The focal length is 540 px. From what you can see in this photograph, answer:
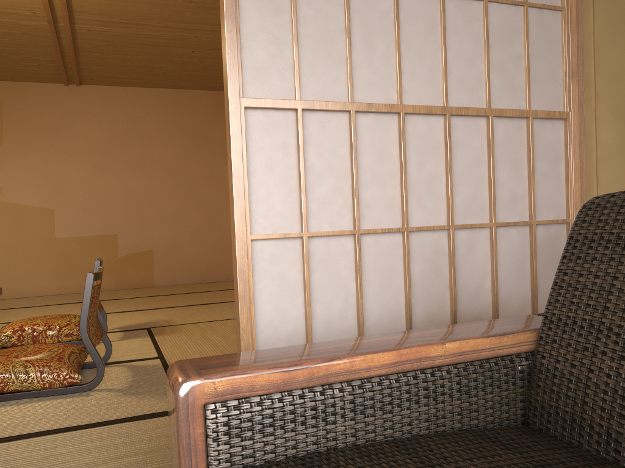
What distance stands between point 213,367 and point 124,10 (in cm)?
434

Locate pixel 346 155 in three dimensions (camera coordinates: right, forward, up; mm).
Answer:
(157, 2516, 418)

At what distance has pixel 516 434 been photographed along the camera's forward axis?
33.3 inches

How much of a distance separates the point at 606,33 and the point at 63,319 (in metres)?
3.41

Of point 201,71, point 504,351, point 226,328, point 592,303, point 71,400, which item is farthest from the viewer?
point 201,71

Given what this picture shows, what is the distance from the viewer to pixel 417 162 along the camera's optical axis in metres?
2.98

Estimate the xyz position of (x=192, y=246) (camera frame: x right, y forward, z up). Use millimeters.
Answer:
(-1552, 7002, -22)

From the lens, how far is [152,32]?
4.87m

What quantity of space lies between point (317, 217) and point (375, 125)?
647mm

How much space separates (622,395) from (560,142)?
302 cm

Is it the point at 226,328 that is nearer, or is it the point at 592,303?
the point at 592,303

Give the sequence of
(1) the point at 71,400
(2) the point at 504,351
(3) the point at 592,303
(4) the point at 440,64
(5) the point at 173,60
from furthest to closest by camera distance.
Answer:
(5) the point at 173,60 → (4) the point at 440,64 → (1) the point at 71,400 → (2) the point at 504,351 → (3) the point at 592,303

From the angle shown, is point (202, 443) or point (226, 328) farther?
point (226, 328)

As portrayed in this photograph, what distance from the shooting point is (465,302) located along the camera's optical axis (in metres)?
3.03

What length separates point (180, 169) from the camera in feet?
22.7

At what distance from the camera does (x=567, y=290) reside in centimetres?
89

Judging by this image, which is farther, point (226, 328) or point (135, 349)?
point (226, 328)

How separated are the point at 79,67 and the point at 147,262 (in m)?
2.39

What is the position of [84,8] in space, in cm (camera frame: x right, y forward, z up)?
(-180, 427, 187)

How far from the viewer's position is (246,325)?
1183 mm

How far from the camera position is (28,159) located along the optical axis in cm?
630

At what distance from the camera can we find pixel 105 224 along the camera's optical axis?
6617 millimetres

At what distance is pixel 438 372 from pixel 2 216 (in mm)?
6555
